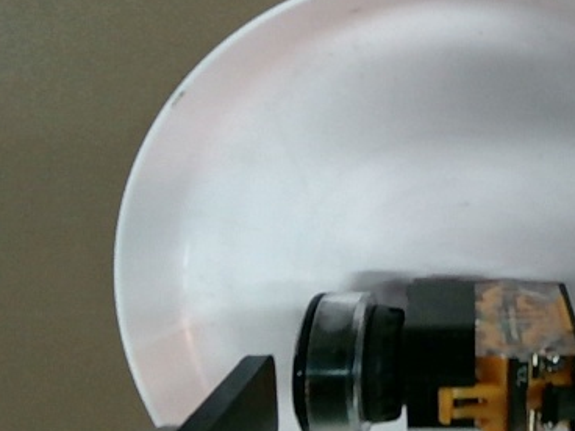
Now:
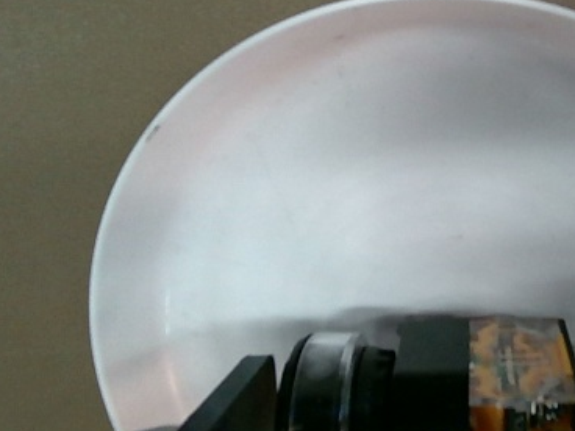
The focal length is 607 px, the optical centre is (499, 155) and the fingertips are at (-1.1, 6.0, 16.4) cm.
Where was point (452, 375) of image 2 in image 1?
[459, 329]
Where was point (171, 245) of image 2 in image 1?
[190, 212]
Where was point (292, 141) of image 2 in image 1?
[309, 111]
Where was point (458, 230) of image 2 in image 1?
[465, 197]
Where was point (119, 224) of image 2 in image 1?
[143, 189]
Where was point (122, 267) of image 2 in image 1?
[145, 232]
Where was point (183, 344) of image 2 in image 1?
[200, 305]
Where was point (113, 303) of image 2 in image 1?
[136, 265]
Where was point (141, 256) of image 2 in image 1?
[163, 220]
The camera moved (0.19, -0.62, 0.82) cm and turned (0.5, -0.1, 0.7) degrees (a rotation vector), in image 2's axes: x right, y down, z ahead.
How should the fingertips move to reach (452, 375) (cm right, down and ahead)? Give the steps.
Match in image 1: (459, 329)
Lens distortion: small
With the camera's turn undone = (459, 329) rotated by (-0.5, 0.1, -0.7) degrees = (462, 335)
Shift in y = 335 - 375 = -40 px
Pixels from centre = 335 - 155 = 180 px
Depth = (focal length × move down - pixels from centre × move ahead) / shift = (607 × (-0.62) - 180 × 0.82) / (-40) = (-376.34 - 147.6) / (-40) = -523.94 / (-40) = 13.1 cm
Right of the camera = (x - centre x) × depth / focal length = (452 - 499) × 13.1 / 607 = -1.0 cm
Down from the camera = (y - centre y) × depth / focal length = (375 - 155) × 13.1 / 607 = 4.7 cm
From the fingertips = (right, down, depth) - fingertips = (-1.0, 4.7, 13.1) - (-1.1, 6.0, 16.4) = (0.1, -1.3, -3.3) cm
Would closing now pinch that exact spot? maybe
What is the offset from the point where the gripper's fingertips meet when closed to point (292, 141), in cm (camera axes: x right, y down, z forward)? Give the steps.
Match in image 1: (309, 111)
Lens distortion: small
With the camera's turn undone = (309, 111) rotated by (-0.5, 0.1, -0.7) degrees = (310, 119)
Shift in y = 119 - 141 = -22 px
Pixels from centre = 119 - 155 = -36 px
Depth = (focal length × move down - pixels from centre × move ahead) / shift = (607 × (-0.62) - (-36) × 0.82) / (-22) = (-376.34 - (-29.52)) / (-22) = -346.82 / (-22) = 15.8 cm
Right of the camera = (x - centre x) × depth / focal length = (292 - 499) × 15.8 / 607 = -5.4 cm
Down from the camera = (y - centre y) × depth / focal length = (141 - 155) × 15.8 / 607 = -0.4 cm
From the fingertips = (right, down, depth) - fingertips = (-5.4, -0.4, 15.8) - (-1.1, 6.0, 16.4) = (-4.3, -6.4, -0.6) cm
Would closing now pinch that exact spot? no
